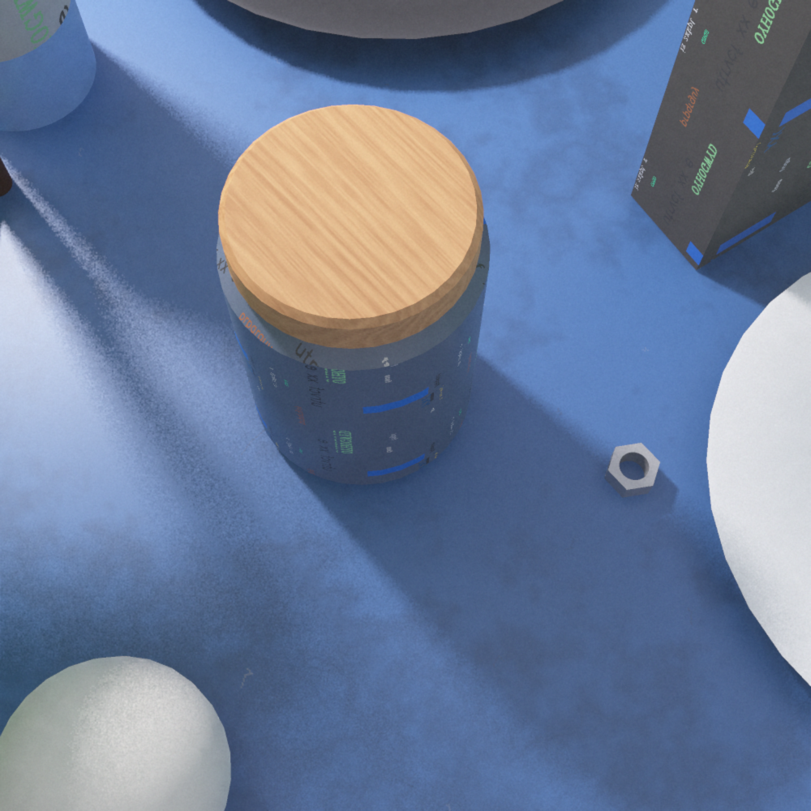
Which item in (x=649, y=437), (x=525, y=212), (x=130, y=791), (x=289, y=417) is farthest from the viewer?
(x=525, y=212)

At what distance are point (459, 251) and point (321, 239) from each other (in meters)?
0.037

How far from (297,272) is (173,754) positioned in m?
0.133

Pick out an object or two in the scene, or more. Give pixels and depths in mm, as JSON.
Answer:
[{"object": "jar", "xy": [355, 288], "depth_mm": 292}, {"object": "ball", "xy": [114, 743], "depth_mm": 296}]

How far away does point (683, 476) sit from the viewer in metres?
0.397

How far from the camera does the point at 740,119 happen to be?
358 mm

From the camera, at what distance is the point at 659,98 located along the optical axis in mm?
463

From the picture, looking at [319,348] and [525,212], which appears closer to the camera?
[319,348]

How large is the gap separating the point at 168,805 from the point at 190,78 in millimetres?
295

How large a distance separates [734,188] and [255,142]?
6.60 inches

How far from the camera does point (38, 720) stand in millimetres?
302

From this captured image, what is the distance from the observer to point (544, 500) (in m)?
0.393

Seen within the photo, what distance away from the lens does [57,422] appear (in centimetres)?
40.3

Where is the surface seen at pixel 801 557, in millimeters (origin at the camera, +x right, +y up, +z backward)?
(132, -51, -374)

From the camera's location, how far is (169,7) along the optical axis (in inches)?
18.94

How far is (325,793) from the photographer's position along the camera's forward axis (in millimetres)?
353

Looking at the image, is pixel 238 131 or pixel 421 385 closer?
pixel 421 385

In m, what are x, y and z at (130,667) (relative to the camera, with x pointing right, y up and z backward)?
(-0.078, -0.074, -0.317)
